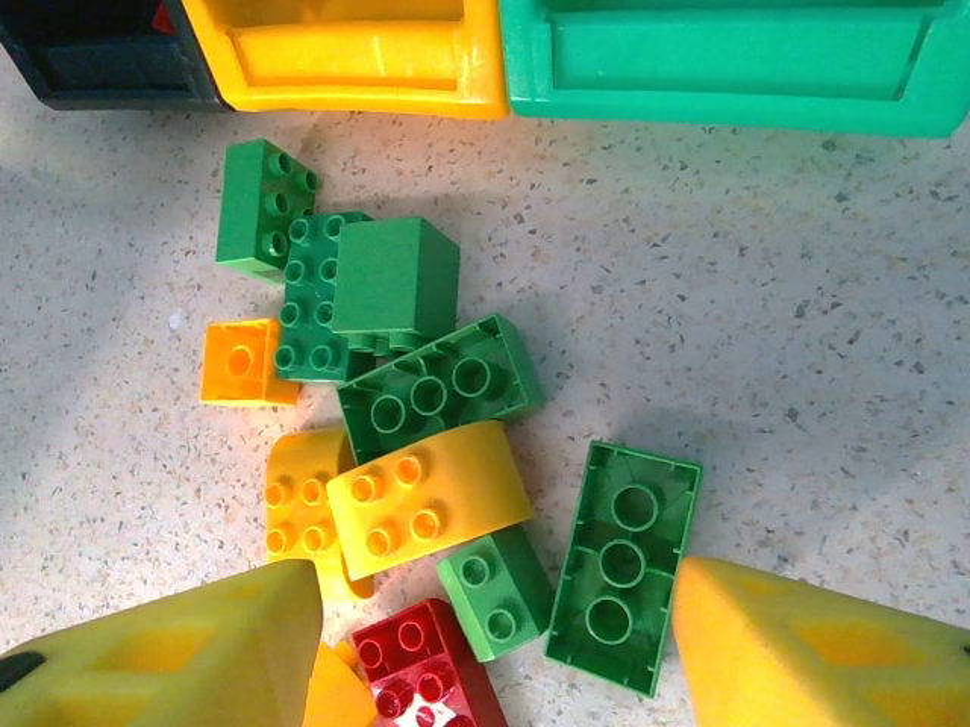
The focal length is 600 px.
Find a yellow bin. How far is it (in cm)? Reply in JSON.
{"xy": [409, 56], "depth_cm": 19.1}
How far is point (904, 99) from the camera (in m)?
0.14
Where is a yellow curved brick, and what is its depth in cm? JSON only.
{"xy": [446, 491], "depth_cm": 16.9}
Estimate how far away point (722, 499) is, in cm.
17.8
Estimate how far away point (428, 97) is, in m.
0.20
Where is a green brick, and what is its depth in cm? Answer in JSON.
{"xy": [611, 612], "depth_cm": 16.8}
